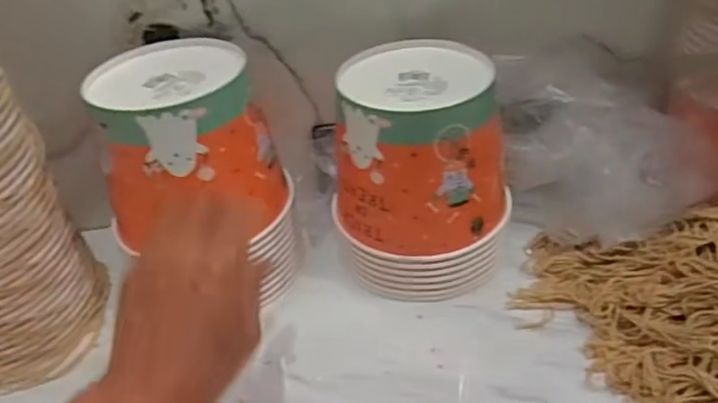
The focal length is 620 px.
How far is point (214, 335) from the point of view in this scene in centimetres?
35.0

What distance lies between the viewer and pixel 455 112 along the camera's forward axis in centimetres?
47.7

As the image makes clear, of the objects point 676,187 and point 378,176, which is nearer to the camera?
point 378,176

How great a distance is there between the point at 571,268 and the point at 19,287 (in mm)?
461

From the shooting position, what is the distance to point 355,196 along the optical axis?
52.6 centimetres

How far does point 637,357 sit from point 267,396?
28.0cm

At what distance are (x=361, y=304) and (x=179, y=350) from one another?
0.780 ft

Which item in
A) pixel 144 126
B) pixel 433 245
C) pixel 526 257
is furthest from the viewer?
pixel 526 257

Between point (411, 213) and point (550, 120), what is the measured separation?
0.606ft

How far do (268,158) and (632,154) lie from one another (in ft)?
1.13

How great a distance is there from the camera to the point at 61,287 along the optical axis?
0.53 metres

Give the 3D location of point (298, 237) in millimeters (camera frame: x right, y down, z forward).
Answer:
(-61, 36, 627)

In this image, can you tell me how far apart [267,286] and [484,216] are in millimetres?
210

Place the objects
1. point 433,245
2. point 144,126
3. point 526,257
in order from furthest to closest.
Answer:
point 526,257 > point 433,245 > point 144,126

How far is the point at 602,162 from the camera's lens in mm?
557

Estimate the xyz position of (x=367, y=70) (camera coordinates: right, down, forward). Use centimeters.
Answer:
(0.7, -11.2, 53.3)

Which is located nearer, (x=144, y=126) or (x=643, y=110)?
(x=144, y=126)

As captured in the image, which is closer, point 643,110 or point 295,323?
point 295,323

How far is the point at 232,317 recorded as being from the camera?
0.36 m

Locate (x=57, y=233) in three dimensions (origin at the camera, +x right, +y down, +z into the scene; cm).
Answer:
(-25.3, 2.7, 52.4)

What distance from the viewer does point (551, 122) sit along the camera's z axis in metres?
0.59

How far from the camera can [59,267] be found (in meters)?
0.53

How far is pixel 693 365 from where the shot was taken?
0.45 metres
